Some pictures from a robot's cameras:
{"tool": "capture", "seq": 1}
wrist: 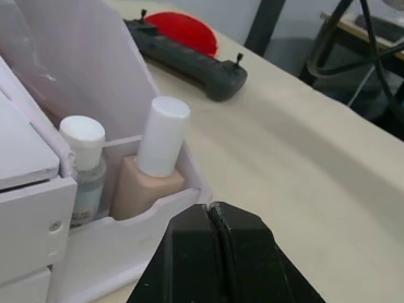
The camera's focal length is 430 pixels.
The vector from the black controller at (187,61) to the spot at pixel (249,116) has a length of 11 cm.
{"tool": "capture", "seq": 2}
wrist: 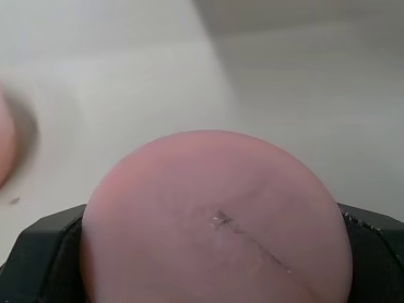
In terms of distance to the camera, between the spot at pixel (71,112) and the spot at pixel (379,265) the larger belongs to the spot at pixel (71,112).
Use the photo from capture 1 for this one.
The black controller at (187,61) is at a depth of 57 cm.
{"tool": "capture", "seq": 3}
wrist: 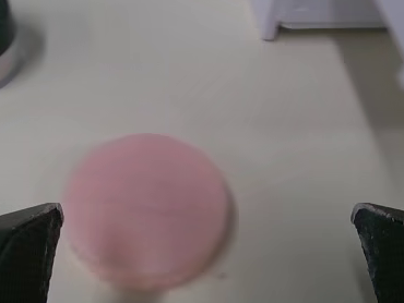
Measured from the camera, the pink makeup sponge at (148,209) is 14 cm away.
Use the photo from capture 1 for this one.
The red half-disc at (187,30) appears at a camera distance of 70 cm.
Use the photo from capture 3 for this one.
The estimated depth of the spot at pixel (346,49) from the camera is 21 cm.
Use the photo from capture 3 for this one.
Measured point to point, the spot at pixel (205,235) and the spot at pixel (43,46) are 12 cm apart.
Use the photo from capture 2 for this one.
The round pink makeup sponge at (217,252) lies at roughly 8 cm from the camera.
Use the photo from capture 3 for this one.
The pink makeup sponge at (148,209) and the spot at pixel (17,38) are 12 cm apart.
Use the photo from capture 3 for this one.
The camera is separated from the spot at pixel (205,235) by 14 cm.
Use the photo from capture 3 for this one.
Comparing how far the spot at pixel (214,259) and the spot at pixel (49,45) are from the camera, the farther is the spot at pixel (49,45).
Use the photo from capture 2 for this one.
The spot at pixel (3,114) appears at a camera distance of 12 cm.
